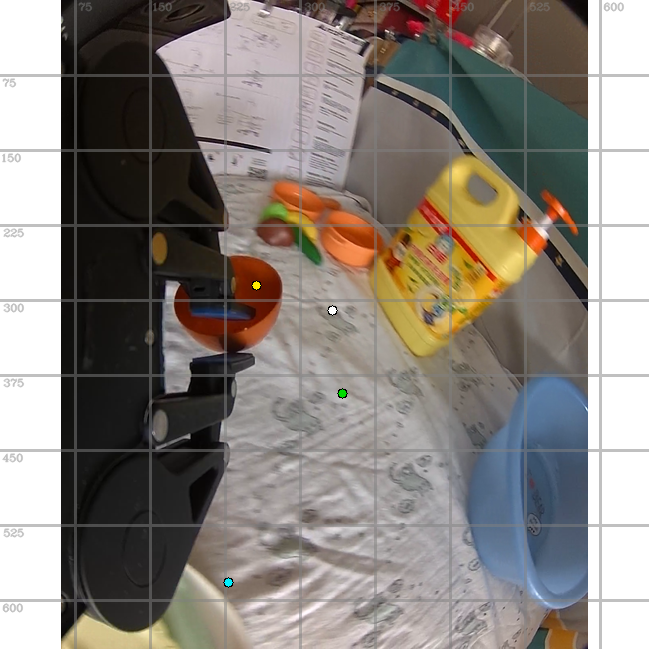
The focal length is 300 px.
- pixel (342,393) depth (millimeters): 286
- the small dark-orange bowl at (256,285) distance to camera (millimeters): 163
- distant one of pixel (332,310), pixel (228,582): pixel (332,310)
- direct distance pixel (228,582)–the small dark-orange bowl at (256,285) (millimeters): 197
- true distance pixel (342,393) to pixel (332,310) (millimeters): 107
